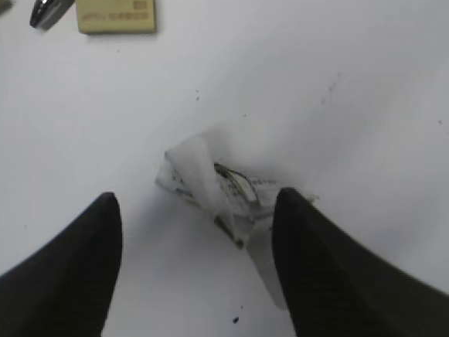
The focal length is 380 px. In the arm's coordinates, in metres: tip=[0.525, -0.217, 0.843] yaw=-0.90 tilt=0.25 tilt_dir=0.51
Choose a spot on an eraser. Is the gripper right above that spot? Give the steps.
Eraser: pixel (115, 5)
Spot straight below the gripper: (194, 192)
Gap right in the image ≈ -0.031 m
Gap up in the image ≈ 0.074 m
Image right, in the arm's axes = (cos(yaw), sin(yaw)) = (cos(-0.90), sin(-0.90)) = (0.622, -0.783)
Image up, in the arm's axes = (-sin(yaw), cos(yaw)) = (0.783, 0.622)
Move = gap right × image right + gap up × image up = -0.031 × (0.622, -0.783) + 0.074 × (0.783, 0.622) = (0.039, 0.070) m
Target = tip + move = (0.525, -0.217) + (0.039, 0.070) = (0.564, -0.147) m
Distance to move = √(0.039² + 0.070²) = 0.080 m
Lined up (within 0.02 m)? 0.080 ≥ 0.02, so no
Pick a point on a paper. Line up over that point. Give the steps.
Paper: pixel (221, 188)
Spot straight below the gripper: (194, 192)
Gap right in the image ≈ 0.010 m
Gap up in the image ≈ 0.002 m
Image right, in the arm's axes = (cos(yaw), sin(yaw)) = (cos(-0.90), sin(-0.90)) = (0.622, -0.783)
Image up, in the arm's axes = (-sin(yaw), cos(yaw)) = (0.783, 0.622)
Move = gap right × image right + gap up × image up = 0.010 × (0.622, -0.783) + 0.002 × (0.783, 0.622) = (0.008, -0.007) m
Target = tip + move = (0.525, -0.217) + (0.008, -0.007) = (0.533, -0.224) m
Distance to move = √(0.008² + (-0.007)²) = 0.011 m
Lined up before moving (within 0.02 m)? 0.011 < 0.02, so yes
